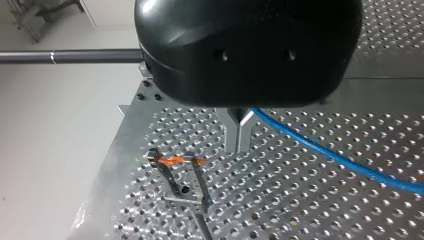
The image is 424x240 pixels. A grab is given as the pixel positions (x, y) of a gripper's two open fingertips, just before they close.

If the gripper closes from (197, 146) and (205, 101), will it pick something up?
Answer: No

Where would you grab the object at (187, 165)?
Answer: [[137, 174], [238, 192]]

